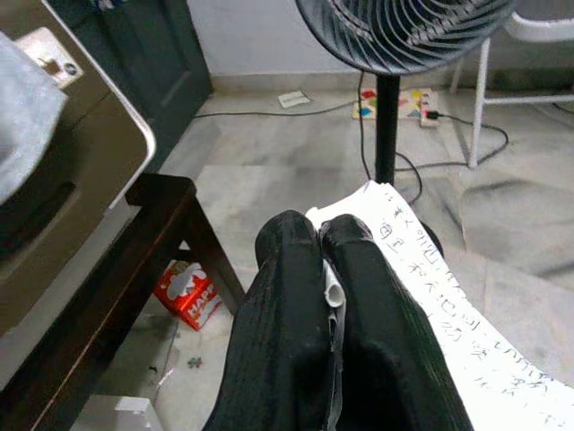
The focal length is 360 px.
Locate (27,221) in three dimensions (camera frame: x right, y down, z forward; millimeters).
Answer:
(-234, 8, 322)

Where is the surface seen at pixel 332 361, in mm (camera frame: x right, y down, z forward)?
(7, 25, 60)

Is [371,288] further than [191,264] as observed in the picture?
No

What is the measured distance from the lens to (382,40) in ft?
1.403

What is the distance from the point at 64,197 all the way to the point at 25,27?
0.163 metres

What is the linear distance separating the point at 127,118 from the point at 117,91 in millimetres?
33

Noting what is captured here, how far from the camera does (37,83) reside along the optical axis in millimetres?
304

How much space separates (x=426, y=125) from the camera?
3.985 feet

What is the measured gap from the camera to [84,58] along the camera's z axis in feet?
1.267

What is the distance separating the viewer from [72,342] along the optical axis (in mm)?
410

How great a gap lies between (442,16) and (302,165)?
0.801 metres

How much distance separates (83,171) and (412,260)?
36.6cm

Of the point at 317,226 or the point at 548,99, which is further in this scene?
the point at 548,99

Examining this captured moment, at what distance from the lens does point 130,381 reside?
80.8 cm

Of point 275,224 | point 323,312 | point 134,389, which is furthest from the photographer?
point 134,389

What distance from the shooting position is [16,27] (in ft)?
1.088

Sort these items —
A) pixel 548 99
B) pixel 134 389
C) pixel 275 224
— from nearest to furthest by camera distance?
pixel 275 224 < pixel 134 389 < pixel 548 99

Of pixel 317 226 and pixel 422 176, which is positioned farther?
pixel 422 176

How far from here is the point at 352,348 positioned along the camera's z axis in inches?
2.37

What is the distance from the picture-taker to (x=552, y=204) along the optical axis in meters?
0.953

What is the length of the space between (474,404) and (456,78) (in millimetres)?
1422

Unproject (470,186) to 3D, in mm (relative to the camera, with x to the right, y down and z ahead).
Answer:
(524, -73, 1030)

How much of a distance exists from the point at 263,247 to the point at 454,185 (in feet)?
3.527
